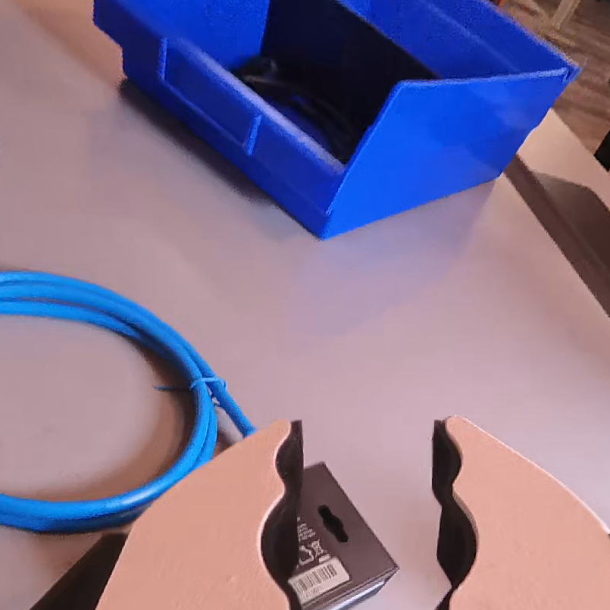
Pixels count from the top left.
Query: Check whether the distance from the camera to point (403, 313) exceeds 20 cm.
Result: Yes
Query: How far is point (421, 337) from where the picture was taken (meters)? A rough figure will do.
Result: Roughly 0.37 m.
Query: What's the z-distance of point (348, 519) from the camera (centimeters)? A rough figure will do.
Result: Roughly 22 cm.
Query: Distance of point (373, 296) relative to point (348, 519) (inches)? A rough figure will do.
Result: That's roughly 7 in.
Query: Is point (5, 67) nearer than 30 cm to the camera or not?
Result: No
